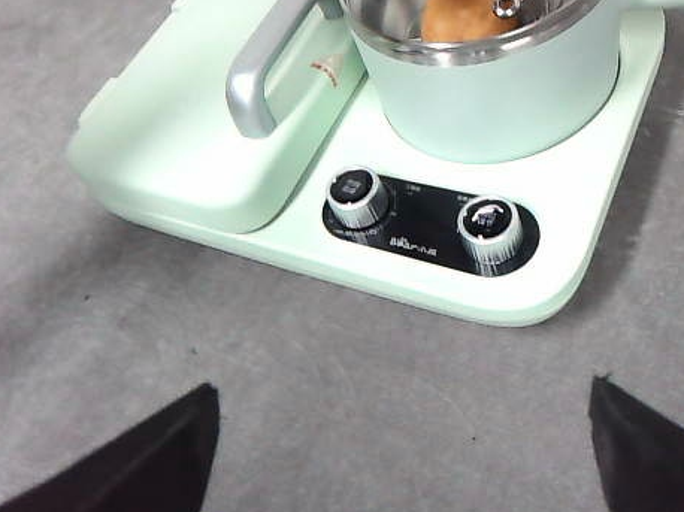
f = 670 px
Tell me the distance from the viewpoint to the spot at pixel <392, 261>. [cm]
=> 38.0cm.
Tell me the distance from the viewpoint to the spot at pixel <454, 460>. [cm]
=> 36.5cm.
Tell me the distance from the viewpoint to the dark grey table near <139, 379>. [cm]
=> 46.3cm.
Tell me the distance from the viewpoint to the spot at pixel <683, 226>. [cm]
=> 39.3cm.
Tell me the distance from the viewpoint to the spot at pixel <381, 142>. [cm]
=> 43.3cm.
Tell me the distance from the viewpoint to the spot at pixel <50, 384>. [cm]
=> 48.6cm.
